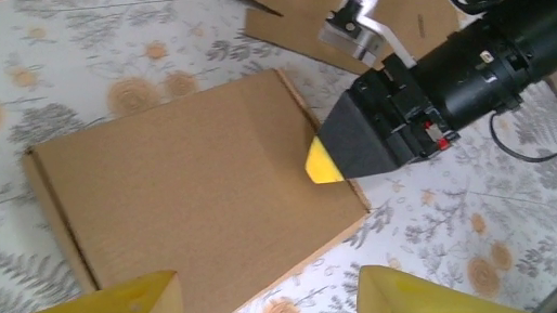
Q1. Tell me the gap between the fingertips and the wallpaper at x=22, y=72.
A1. About 28.4 cm.

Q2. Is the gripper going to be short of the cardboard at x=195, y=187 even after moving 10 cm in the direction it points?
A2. Yes.

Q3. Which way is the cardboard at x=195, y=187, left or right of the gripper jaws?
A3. Left.

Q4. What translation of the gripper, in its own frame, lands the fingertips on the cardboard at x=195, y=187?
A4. Left by 4.5 cm / down by 7.5 cm / forward by 15.7 cm.

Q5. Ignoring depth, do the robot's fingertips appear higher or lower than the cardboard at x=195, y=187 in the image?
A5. Lower.

